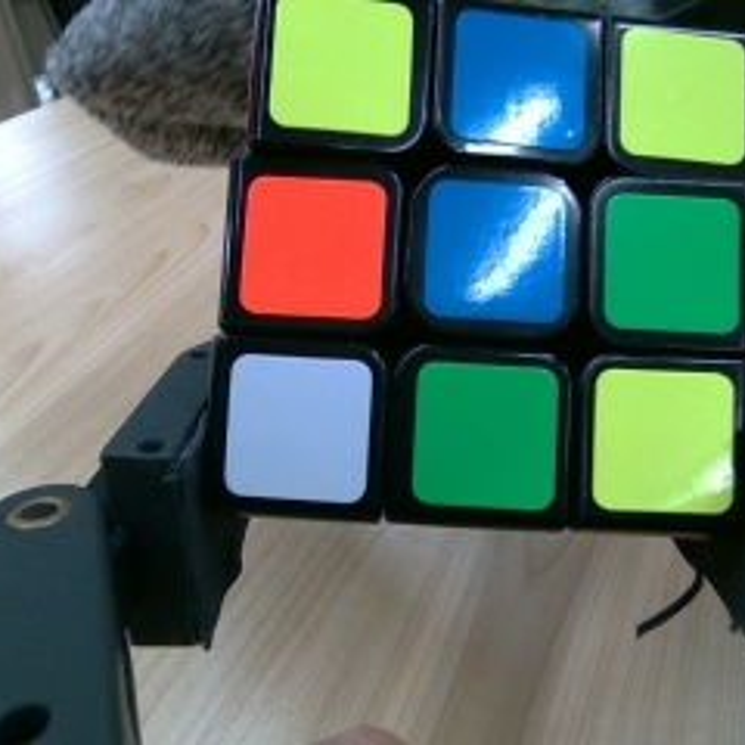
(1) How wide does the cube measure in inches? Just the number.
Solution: 0.8
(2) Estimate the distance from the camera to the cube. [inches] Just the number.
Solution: 3.1
